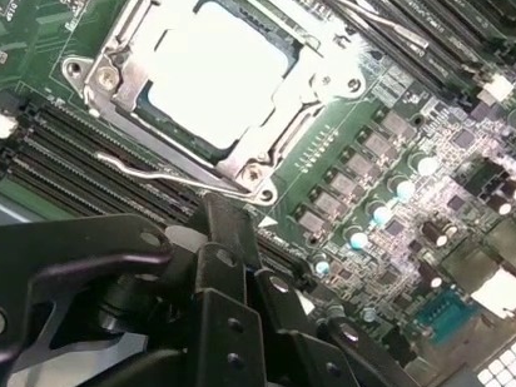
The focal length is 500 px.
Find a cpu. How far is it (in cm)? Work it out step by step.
Location: (219, 63)
Endpoints: (163, 39), (268, 112)
Span in pixels = sqrt((268 - 163)**2 + (112 - 39)**2) = 128 px
Real span ~ 4.9 cm
Distance = focal length * real span / span in pixels = 500 * 4.9 / 128 = 19.1 cm
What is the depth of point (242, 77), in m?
0.189
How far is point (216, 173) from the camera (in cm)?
21.2
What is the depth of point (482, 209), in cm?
22.6
